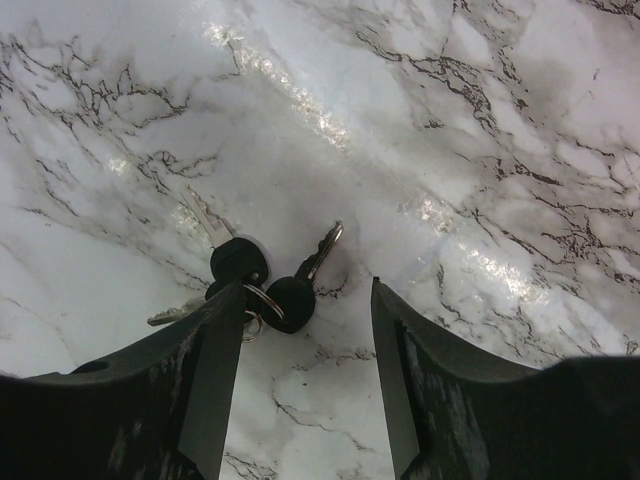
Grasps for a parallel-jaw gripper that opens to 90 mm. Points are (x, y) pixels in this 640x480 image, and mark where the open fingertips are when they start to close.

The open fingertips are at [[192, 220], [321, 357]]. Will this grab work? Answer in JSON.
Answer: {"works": true}

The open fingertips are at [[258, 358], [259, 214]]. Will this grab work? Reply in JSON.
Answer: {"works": false, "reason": "slips"}

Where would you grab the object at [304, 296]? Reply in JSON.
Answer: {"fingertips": [[190, 213], [330, 356]]}

